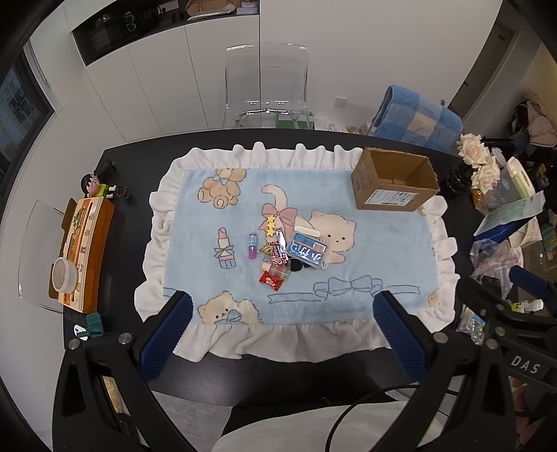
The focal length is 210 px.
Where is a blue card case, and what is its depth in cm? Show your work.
Location: (307, 251)
Endpoints: (291, 241), (323, 257)
Apparent size = √((323 - 291)² + (257 - 241)²) = 36 px
Physical size ≈ 6.9 cm
Distance = focal length × physical size / apparent size = 210 × 6.9 / 36 = 40.2 cm
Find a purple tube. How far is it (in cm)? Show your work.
Location: (252, 246)
Endpoints: (252, 233), (252, 258)
Apparent size = 258 - 233 = 25 px
Physical size ≈ 5.4 cm
Distance = focal length × physical size / apparent size = 210 × 5.4 / 25 = 45.4 cm
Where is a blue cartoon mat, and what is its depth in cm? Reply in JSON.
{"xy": [383, 250], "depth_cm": 45.4}
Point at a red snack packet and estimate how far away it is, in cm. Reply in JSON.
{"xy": [271, 280], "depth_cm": 41.1}
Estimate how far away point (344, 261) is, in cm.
44.2
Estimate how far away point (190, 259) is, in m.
0.42
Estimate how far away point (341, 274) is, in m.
0.43
